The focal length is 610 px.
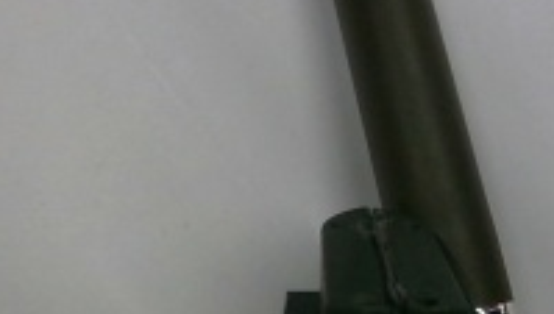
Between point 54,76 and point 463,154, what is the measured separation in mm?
84

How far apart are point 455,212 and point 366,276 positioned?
0.77 inches

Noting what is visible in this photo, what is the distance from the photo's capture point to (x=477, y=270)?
0.291ft

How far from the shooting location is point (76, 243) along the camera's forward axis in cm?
12.0

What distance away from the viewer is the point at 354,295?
7.6cm

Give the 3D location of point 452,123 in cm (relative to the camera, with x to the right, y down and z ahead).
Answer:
(3.0, -0.6, 10.3)

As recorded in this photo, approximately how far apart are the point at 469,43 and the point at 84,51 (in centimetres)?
8.1

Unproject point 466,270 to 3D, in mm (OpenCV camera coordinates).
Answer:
(29, 17, 89)

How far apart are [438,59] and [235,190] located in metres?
0.05

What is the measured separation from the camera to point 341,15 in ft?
0.41

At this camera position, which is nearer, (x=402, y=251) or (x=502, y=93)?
(x=402, y=251)

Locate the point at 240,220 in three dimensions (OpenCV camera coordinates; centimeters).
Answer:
(-0.7, 1.3, 12.1)

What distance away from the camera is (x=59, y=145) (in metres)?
0.13

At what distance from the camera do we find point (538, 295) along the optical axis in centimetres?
11.6

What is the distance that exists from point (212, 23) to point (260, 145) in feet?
0.09

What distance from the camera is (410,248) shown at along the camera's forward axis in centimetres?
8.6

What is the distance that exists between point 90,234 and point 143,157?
0.02 m

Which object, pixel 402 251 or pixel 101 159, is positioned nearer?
pixel 402 251

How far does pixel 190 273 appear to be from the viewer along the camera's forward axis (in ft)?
0.39

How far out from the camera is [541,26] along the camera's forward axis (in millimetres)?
132

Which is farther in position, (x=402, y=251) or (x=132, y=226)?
(x=132, y=226)
